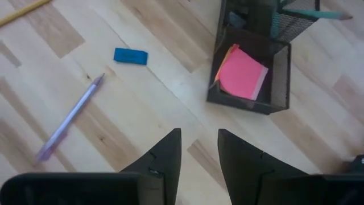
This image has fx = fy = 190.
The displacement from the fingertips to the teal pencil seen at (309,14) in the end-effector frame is 0.15 m right, 0.08 m up and 0.16 m forward.
